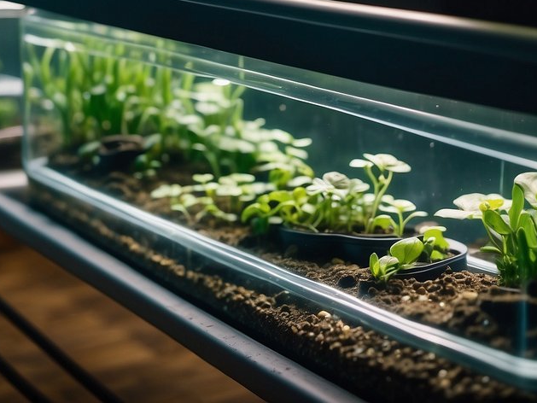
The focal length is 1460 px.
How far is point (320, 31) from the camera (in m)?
0.850
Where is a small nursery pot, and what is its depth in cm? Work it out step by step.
Location: (368, 247)
Edges: (277, 236), (465, 263)
Span in the image = √((465 - 277)² + (263 - 236)²) = 190 px
Real span ≈ 12.6 cm
Depth = focal length × real span / span in the image = 1460 × 12.6 / 190 = 96.8 cm
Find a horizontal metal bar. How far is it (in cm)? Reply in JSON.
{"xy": [307, 28], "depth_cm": 85.9}
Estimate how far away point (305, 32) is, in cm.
86.1
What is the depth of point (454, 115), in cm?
83.7
